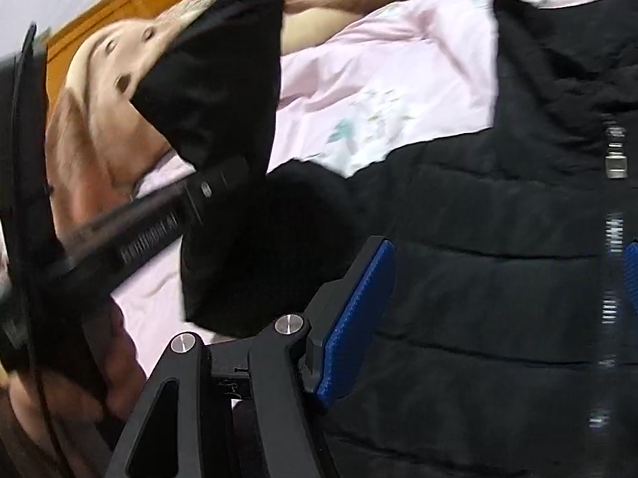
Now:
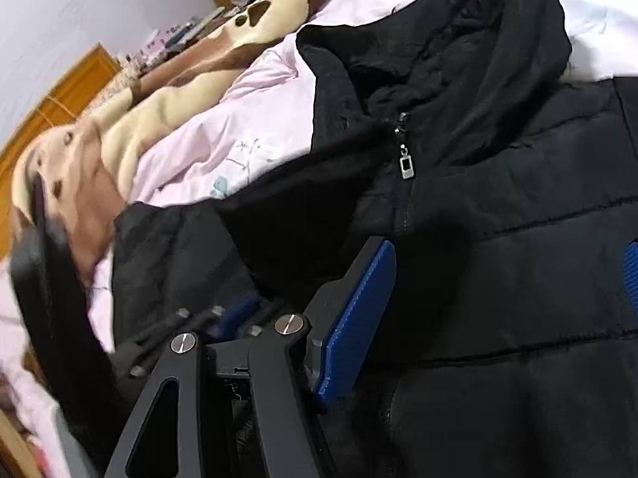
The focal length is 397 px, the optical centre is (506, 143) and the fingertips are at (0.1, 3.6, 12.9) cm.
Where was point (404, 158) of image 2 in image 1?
[613, 157]
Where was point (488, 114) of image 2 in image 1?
out of view
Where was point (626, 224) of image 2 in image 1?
out of view
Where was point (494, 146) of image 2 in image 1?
out of view
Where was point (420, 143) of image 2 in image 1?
[632, 148]
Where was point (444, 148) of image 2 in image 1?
out of view
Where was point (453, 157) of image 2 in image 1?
out of view
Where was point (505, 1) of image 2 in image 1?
out of view
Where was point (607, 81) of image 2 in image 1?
out of view
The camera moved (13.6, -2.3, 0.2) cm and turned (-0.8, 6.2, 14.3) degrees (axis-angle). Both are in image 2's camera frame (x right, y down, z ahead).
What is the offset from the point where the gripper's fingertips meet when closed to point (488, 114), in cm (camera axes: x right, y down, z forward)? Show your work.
Match in image 1: out of view, so can't triangulate
Depth ~ 29.4 cm
Right of the camera = (x - centre x) * depth / focal length = (488 - 506) * 29.4 / 397 = -1.3 cm
Down from the camera = (y - centre y) * depth / focal length = (114 - 143) * 29.4 / 397 = -2.1 cm
Offset = (right, down, depth) - fingertips = (-1.3, -2.1, 29.4) - (0.1, 3.6, 12.9) = (-1.4, -5.7, 16.5) cm
Would closing now pinch that exact spot? no
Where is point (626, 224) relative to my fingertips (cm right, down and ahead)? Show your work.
Match in image 1: out of view, so can't triangulate
Depth ~ 21.8 cm
Right of the camera ~ 6.9 cm
Down from the camera ~ 4.7 cm
Offset = (right, down, depth) - fingertips = (6.9, 4.7, 21.8) - (0.1, 3.6, 12.9) = (6.8, 1.1, 8.9) cm
Would closing now pinch that exact spot? no
